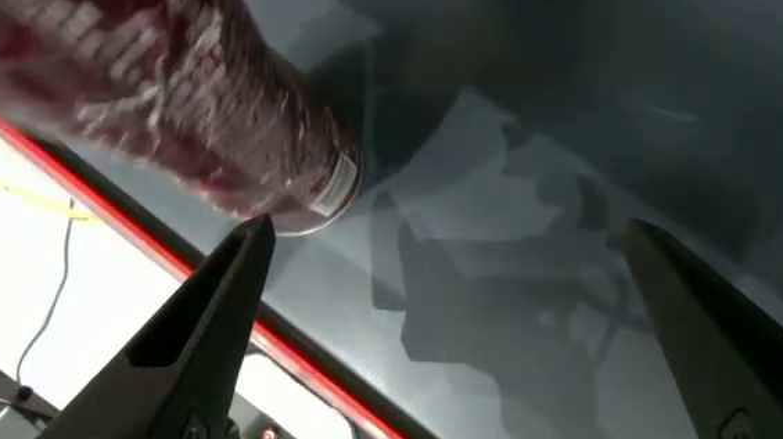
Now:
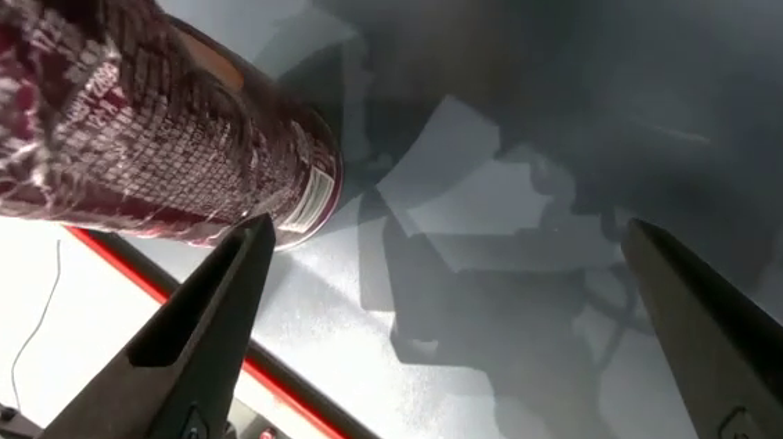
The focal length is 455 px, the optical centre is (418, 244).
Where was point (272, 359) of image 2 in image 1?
[295, 334]
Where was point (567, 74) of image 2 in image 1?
[577, 69]
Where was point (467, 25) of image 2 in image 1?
[483, 23]
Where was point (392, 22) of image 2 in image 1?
[413, 20]
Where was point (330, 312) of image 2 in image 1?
[351, 290]
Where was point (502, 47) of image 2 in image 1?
[516, 44]
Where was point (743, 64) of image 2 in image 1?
[742, 62]
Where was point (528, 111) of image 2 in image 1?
[540, 103]
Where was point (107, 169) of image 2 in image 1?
[185, 124]
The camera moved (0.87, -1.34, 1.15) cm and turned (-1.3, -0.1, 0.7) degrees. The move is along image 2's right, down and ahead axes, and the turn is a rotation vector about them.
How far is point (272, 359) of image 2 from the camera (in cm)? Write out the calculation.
Match in image 1: (295, 334)
Lens distortion: small
Corrected for the turn = (295, 334) rotated by (1.3, 0.1, -0.7) degrees = (297, 325)
Disparity in y = 325 - 359 = -34 px
Pixels from centre = 325 - 244 = 81 px
Depth = (focal length * move down - pixels from centre * move ahead) / disparity = (455 * (-1.34) - 81 * 1.15) / (-34) = (-609.7 - 93.15) / (-34) = -702.85 / (-34) = 20.7 cm
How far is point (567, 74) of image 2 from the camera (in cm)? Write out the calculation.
Match in image 1: (577, 69)
Lens distortion: small
Corrected for the turn = (577, 69) rotated by (1.3, 0.1, -0.7) degrees = (577, 55)
Disparity in y = 55 - 74 = -19 px
Pixels from centre = 55 - 244 = -189 px
Depth = (focal length * move down - pixels from centre * move ahead) / disparity = (455 * (-1.34) - (-189) * 1.15) / (-19) = (-609.7 - (-217.35)) / (-19) = -392.35 / (-19) = 20.7 cm
